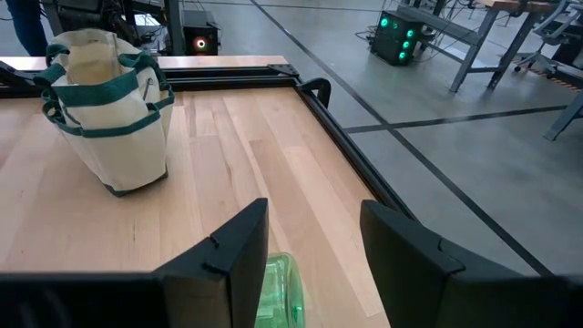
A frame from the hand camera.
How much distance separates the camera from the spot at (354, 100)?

2.60 meters.

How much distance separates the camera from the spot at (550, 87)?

3.42 meters.

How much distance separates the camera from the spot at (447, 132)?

2.35 meters.

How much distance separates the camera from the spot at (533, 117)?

2.73 meters.

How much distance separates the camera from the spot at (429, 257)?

0.06 meters.

